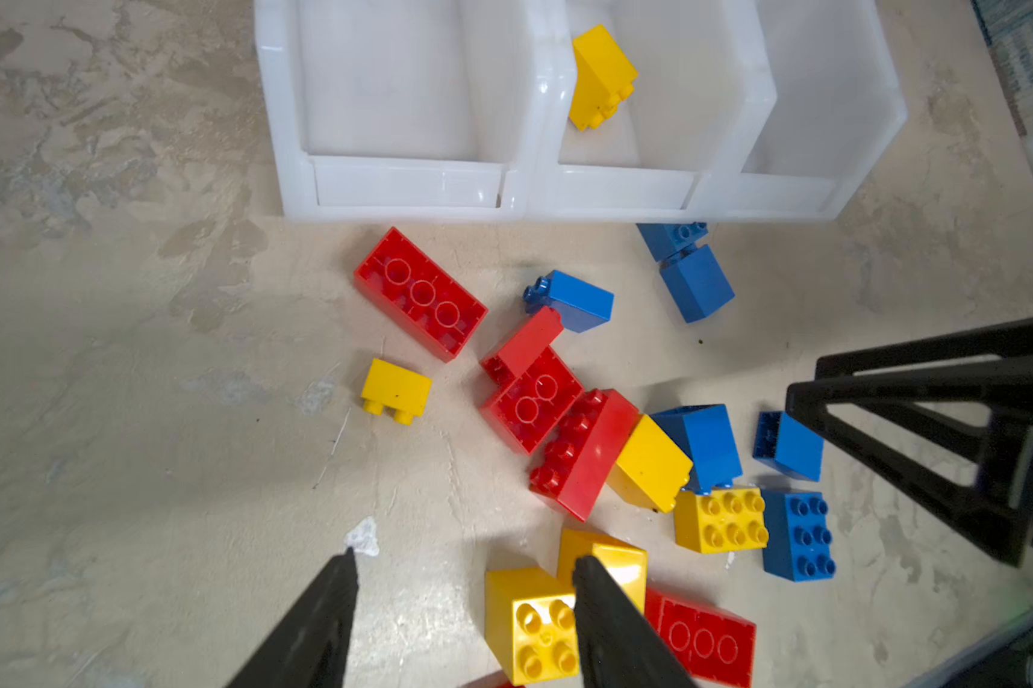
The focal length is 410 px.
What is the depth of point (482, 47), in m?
0.226
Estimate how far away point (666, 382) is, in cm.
26.2
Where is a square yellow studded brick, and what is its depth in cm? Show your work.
Location: (718, 520)
Endpoints: (675, 524), (763, 517)
Apparent size = sqrt((763 - 675)^2 + (524 - 517)^2) = 88 px
Real size: about 5.2 cm
Distance = focal length * real size / apparent size = 410 * 5.2 / 88 = 24.2 cm
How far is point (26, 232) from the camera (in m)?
0.186
